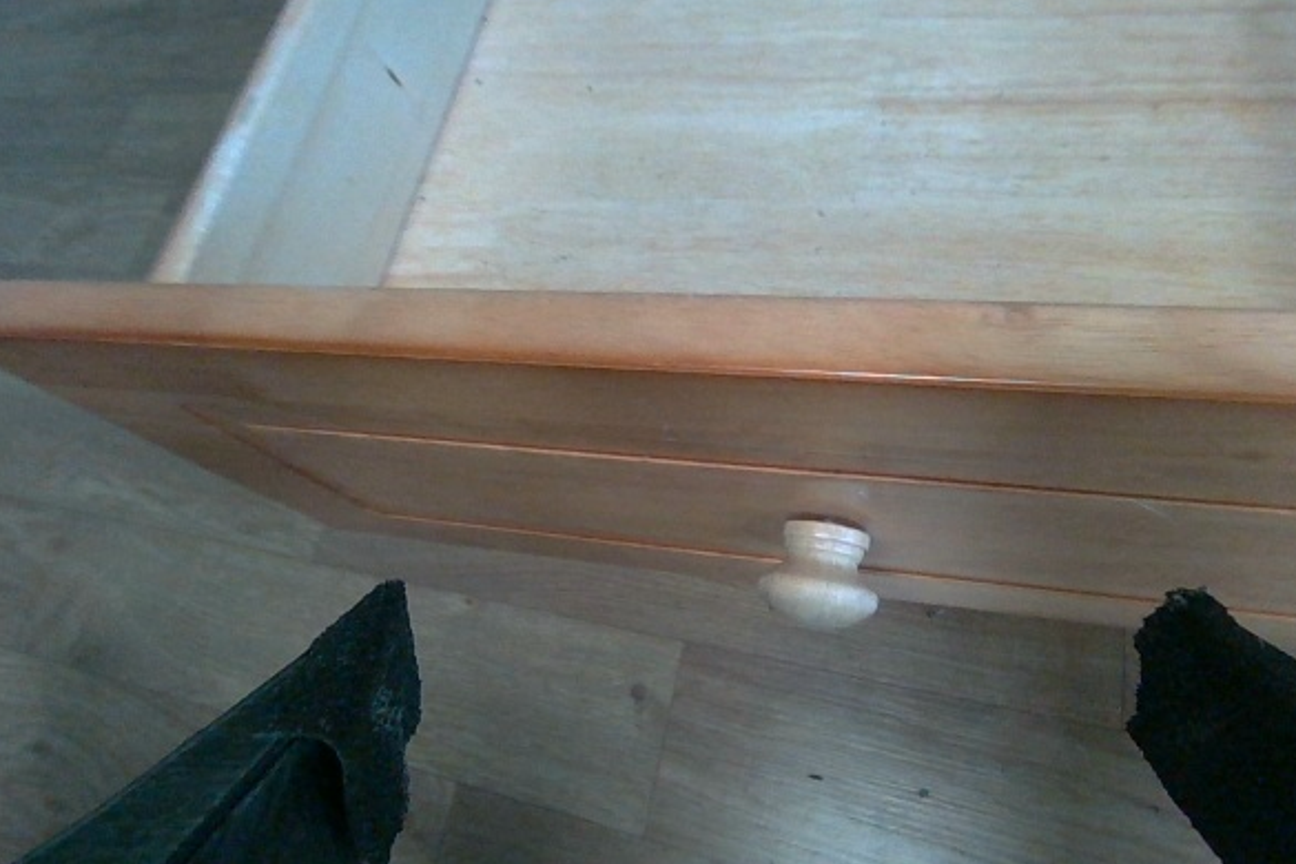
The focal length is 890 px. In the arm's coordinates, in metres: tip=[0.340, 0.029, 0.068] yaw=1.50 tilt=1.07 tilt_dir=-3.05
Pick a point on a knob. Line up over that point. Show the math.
Knob: pixel (816, 588)
Spot straight below the gripper: (930, 849)
Gap right in the image ≈ -0.004 m
Gap up in the image ≈ 0.028 m
Image right, in the arm's axes = (cos(yaw), sin(yaw)) = (cos(1.50), sin(1.50)) = (0.071, 0.997)
Image up, in the arm's axes = (-sin(yaw), cos(yaw)) = (-0.997, 0.071)
Move = gap right · image right + gap up · image up = -0.004 · (0.071, 0.997) + 0.028 · (-0.997, 0.071) = (-0.028, -0.002) m
New position = tip + move = (0.340, 0.029) + (-0.028, -0.002) = (0.312, 0.027) m
Length of the move = √((-0.028)² + (-0.002)²) = 0.028 m
Lined up before moving (within 0.02 m)? 0.028 ≥ 0.02, so no
